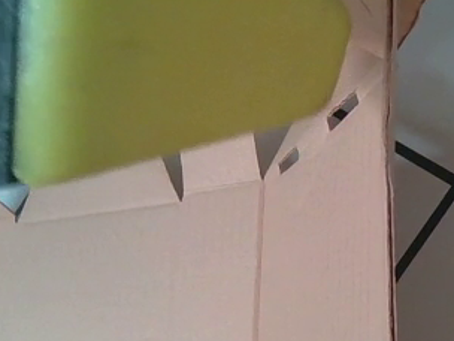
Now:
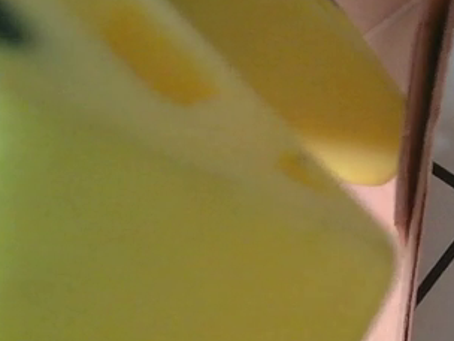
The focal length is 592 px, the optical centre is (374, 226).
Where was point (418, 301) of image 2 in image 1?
[395, 282]
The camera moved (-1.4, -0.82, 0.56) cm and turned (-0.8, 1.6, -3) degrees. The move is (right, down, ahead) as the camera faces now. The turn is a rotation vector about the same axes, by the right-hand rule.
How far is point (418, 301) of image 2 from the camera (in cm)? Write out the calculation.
In image 1: (395, 282)
Lens distortion: small
Without the rotation = (395, 282) rotated by (0.8, -1.6, 3) degrees = (376, 274)
Parallax in x = 376 − 418 = -42 px
Pixels from centre = 376 − 374 = 2 px
Depth = (focal length × move right − pixels from centre × move ahead) / parallax = (592 × (-1.4) − 2 × 0.56) / (-42) = (-828.8 − 1.12) / (-42) = -829.92 / (-42) = 19.8 cm
